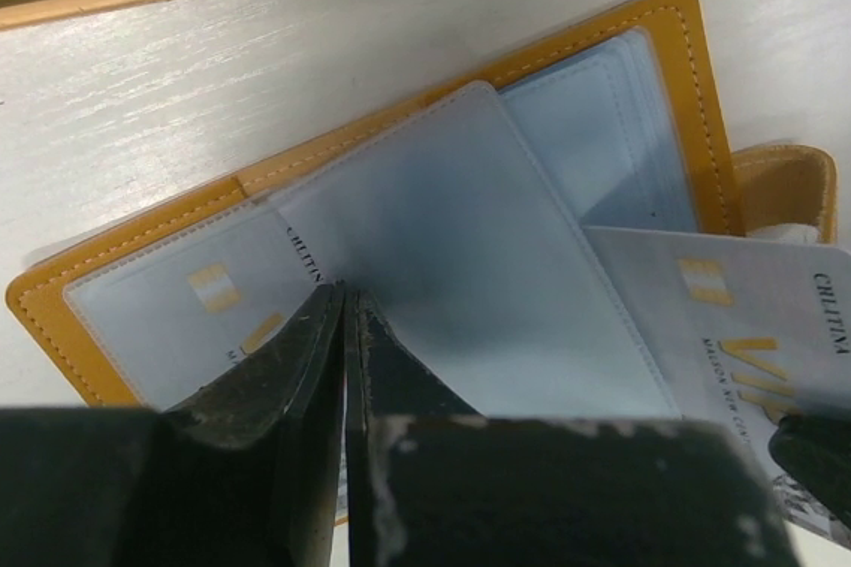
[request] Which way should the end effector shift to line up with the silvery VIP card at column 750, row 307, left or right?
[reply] Horizontally, the silvery VIP card at column 750, row 307 is offset from the gripper to the right.
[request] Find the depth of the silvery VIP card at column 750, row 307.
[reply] In this image, the depth of the silvery VIP card at column 750, row 307 is roughly 4.7 in.
